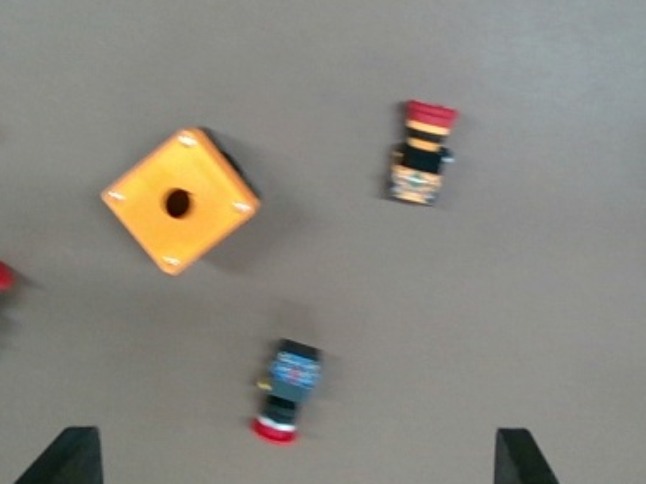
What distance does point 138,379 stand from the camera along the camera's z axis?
1.860 ft

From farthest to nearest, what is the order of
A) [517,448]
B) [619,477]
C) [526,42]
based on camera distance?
[619,477] → [526,42] → [517,448]

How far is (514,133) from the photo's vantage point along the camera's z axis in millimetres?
511

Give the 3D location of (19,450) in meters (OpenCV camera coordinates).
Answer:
(-0.258, 0.178, 0.585)

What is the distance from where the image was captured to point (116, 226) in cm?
53.8

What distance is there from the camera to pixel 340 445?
575 mm

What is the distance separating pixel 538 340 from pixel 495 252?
0.278 feet

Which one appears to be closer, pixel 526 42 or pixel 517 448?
pixel 517 448

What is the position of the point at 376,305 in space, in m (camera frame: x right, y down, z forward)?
(0.044, 0.052, 0.546)

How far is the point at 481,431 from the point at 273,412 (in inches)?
7.03

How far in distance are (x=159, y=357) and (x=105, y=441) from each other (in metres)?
0.091

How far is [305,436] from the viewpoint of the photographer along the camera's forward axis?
574 millimetres

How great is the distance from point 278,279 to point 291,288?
13 millimetres

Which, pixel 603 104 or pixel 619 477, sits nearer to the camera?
pixel 603 104

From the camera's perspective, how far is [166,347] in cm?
56.0

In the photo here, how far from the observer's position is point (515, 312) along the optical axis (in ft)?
1.782

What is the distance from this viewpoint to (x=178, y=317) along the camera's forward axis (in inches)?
21.80

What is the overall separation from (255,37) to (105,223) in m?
0.188

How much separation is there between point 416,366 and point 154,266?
229 mm

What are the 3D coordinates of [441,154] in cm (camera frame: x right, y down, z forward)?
(8.8, -6.5, 49.1)

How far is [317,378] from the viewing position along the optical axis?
1.843ft

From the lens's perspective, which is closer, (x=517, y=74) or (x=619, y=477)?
(x=517, y=74)

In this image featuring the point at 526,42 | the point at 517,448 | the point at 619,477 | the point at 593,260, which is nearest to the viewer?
the point at 517,448
